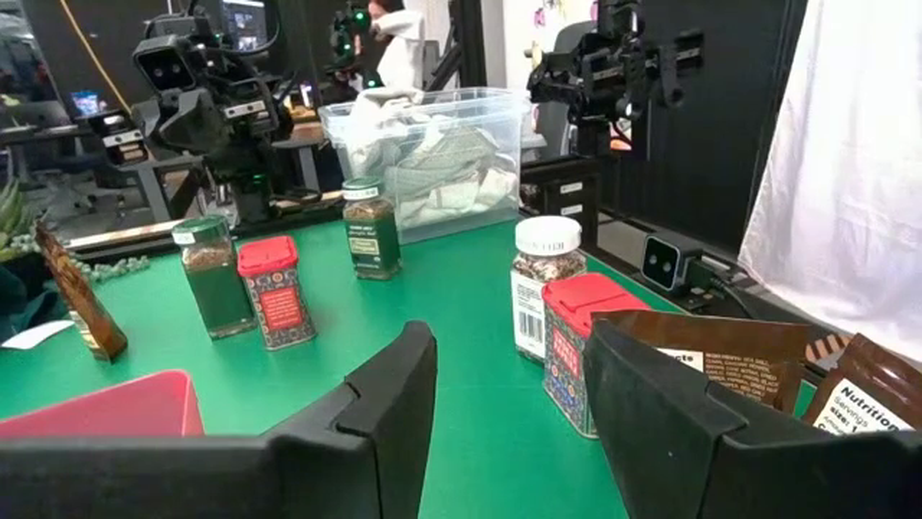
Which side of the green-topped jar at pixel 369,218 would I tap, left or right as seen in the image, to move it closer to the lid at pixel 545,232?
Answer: left
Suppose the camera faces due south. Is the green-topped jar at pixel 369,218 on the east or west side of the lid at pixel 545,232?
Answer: east
